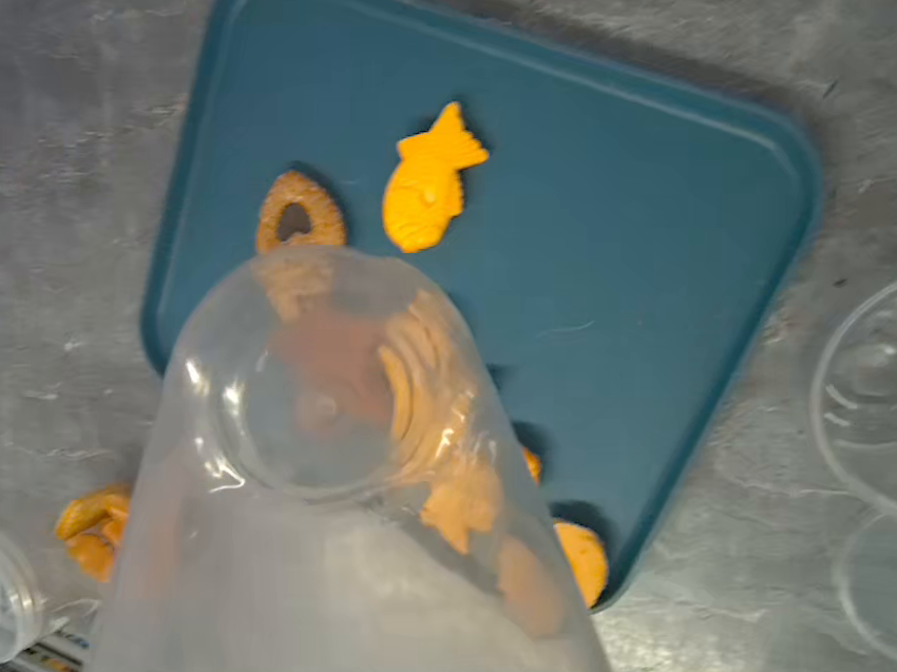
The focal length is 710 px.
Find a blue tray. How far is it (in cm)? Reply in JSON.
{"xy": [642, 203], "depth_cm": 30.8}
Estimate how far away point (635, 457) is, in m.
0.32
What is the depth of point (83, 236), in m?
0.46
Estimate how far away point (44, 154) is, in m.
0.47
